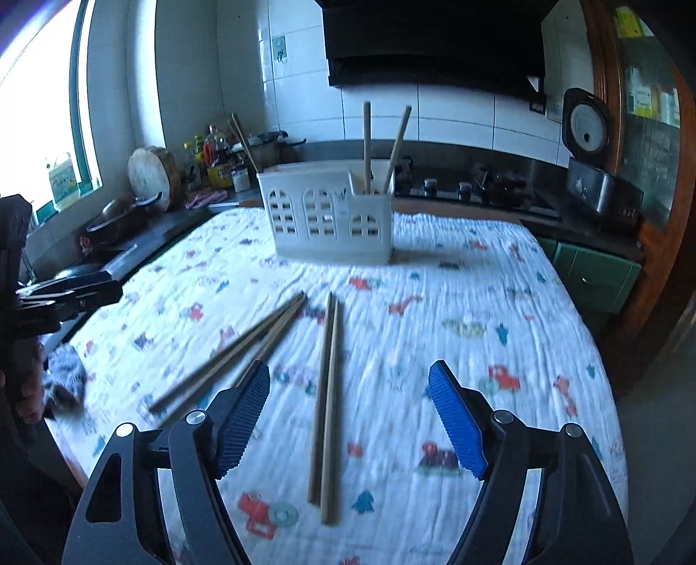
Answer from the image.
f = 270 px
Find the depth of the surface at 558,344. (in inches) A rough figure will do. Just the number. 9
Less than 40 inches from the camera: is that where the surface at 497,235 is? yes
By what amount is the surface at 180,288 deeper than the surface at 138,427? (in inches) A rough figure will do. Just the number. 8
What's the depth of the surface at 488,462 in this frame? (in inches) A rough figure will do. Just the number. 2
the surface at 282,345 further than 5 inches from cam yes
